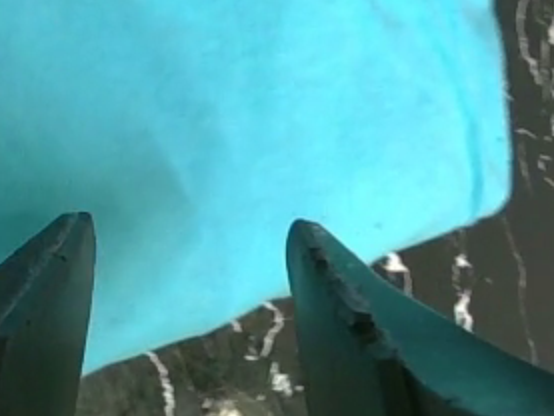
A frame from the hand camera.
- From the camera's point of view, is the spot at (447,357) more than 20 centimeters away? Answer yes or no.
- No
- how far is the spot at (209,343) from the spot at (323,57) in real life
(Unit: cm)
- ~9.1 centimeters
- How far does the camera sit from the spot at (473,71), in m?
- ~0.254 meters
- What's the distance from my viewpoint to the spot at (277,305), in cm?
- ~25.4 centimeters
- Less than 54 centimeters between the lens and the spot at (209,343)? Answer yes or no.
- Yes
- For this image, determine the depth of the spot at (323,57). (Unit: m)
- ~0.210 meters
